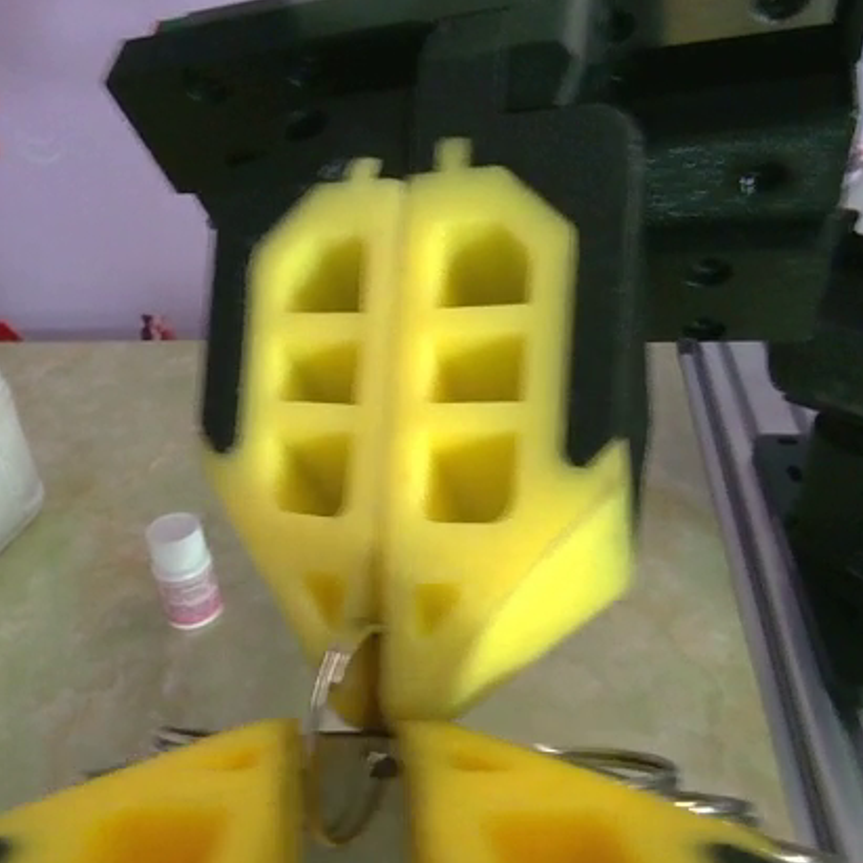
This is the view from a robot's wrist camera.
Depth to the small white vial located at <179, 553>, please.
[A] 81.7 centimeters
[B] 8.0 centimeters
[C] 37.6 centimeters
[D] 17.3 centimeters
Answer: [C] 37.6 centimeters
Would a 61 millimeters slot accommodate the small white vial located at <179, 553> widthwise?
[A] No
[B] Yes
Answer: [B] Yes
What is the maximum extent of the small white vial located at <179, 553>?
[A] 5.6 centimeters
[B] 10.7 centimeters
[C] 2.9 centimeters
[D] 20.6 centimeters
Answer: [A] 5.6 centimeters
